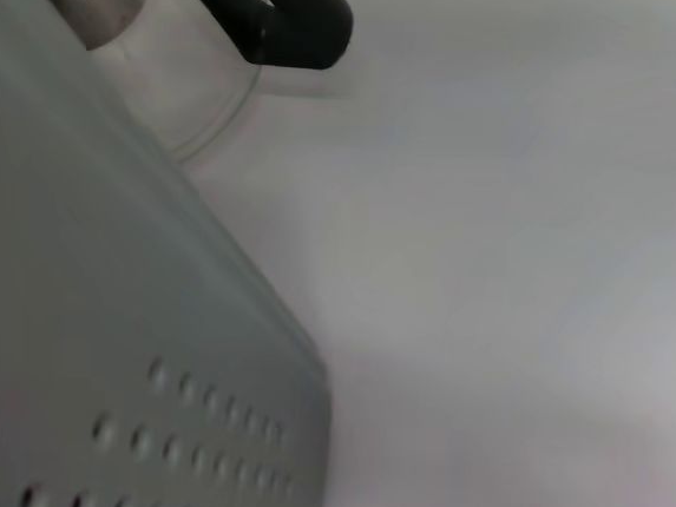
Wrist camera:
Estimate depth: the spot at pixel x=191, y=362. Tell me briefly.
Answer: Looking through the camera, the spot at pixel x=191, y=362 is about 11.9 centimeters away.
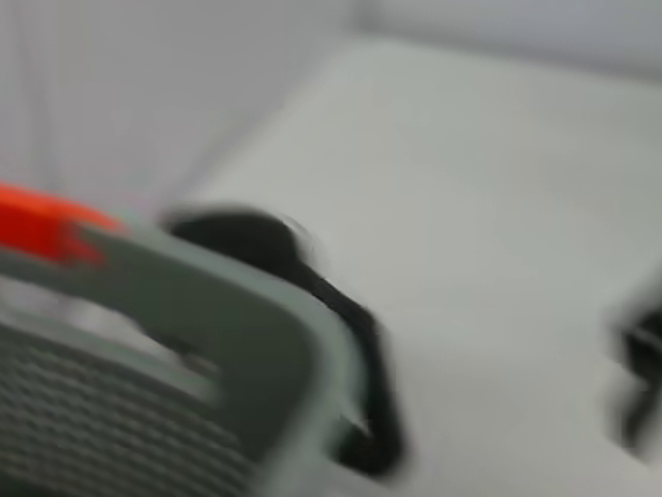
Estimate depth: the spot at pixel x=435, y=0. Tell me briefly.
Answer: Looking through the camera, the spot at pixel x=435, y=0 is about 85.4 centimeters away.
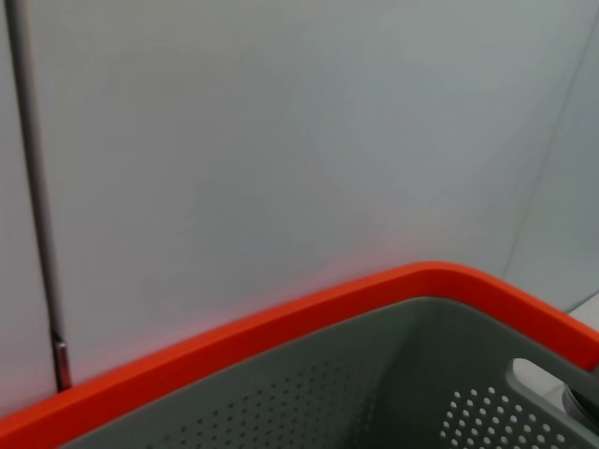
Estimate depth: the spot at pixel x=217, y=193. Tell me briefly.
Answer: Looking through the camera, the spot at pixel x=217, y=193 is about 26.9 centimeters away.
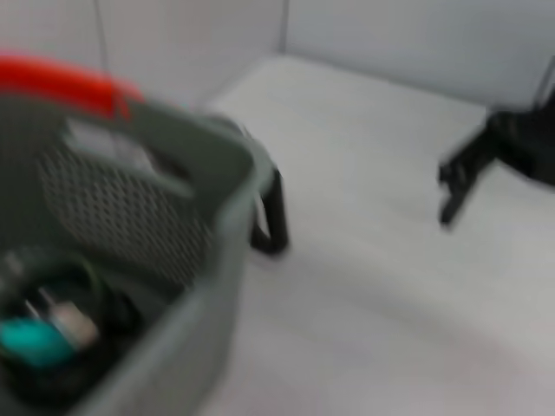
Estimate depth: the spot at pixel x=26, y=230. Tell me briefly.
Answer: Looking through the camera, the spot at pixel x=26, y=230 is about 44.2 centimeters away.
